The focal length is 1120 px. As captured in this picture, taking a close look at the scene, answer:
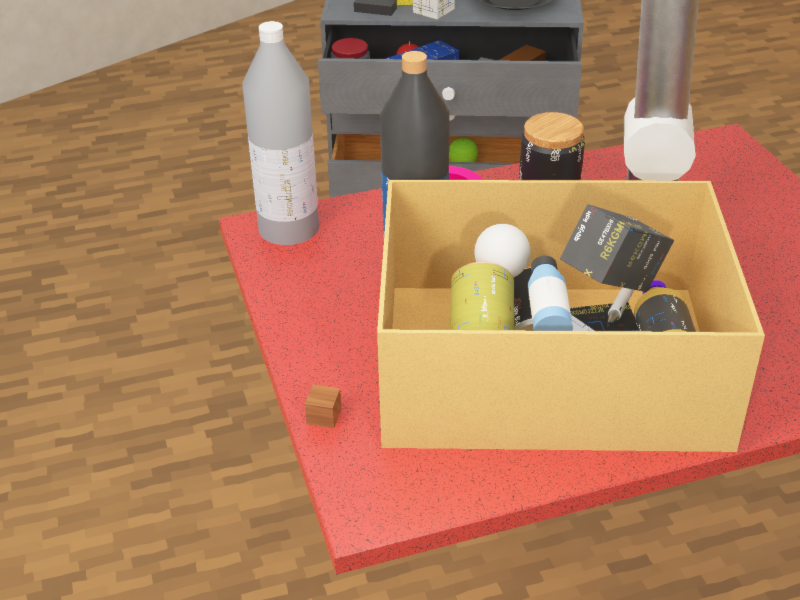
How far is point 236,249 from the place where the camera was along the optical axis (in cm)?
158.7

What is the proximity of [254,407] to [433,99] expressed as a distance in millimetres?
1367

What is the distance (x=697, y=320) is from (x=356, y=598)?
1029 mm

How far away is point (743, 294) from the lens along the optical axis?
1221 millimetres

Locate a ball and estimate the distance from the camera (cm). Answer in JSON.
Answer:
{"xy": [503, 248], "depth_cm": 131.0}

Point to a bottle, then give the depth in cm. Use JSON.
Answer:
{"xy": [281, 141], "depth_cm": 149.1}

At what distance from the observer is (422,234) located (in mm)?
1451

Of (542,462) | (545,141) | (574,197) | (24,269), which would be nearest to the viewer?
(542,462)

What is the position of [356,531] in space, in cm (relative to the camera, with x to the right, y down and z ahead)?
(-4.6, 24.3, 117.9)

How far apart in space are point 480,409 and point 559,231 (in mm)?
316

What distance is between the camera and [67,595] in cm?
218.6

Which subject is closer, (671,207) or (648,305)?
(648,305)

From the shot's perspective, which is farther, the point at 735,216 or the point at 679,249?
the point at 735,216

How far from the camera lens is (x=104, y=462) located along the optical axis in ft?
8.091

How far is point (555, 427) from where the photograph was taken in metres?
1.247

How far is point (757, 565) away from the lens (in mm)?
2218

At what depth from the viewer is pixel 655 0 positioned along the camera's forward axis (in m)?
1.327

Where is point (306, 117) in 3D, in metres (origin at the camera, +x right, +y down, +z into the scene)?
(-0.125, -0.243, 1.496)

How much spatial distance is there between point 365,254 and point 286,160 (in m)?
0.174
